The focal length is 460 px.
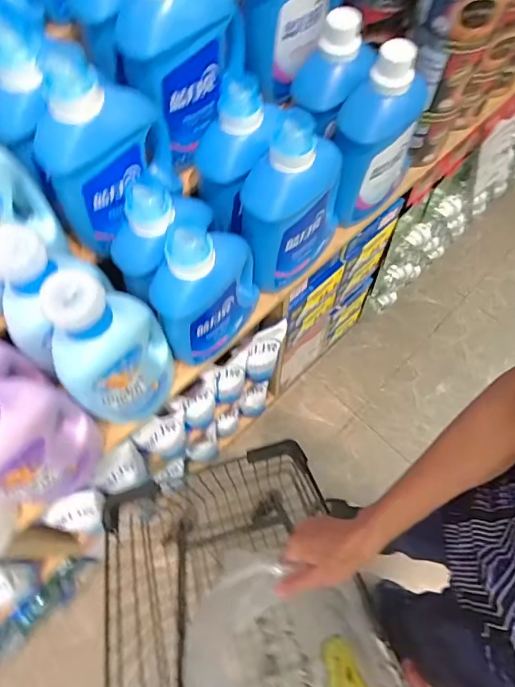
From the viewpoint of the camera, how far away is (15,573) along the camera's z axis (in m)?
0.798

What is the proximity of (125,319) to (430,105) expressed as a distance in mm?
662

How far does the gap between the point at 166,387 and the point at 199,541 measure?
58.2 cm

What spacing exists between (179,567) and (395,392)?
2.879ft

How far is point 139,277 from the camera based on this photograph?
2.119 ft

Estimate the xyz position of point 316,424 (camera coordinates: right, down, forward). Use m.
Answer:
(0.184, 0.252, 1.420)

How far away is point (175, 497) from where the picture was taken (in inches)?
43.52

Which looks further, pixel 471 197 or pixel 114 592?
pixel 471 197

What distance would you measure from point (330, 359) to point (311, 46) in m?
0.939

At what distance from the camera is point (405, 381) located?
1503 millimetres

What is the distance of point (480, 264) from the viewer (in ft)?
5.356

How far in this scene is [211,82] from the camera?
673 mm

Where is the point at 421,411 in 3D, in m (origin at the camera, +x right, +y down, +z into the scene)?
(0.521, 0.216, 1.456)

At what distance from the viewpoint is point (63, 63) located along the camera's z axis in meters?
0.500

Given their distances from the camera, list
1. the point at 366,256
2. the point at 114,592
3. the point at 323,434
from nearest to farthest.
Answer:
the point at 114,592 → the point at 366,256 → the point at 323,434

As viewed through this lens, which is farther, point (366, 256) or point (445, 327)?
point (445, 327)

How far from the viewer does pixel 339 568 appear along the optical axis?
517mm

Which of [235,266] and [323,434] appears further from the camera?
[323,434]

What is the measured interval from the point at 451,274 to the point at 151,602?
4.521 ft

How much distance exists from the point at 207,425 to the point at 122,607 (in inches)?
16.91

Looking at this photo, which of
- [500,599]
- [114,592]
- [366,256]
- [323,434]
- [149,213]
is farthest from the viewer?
[323,434]

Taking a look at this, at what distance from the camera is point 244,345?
0.895 m

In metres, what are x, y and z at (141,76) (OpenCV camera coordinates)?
(-0.156, -0.360, 0.618)
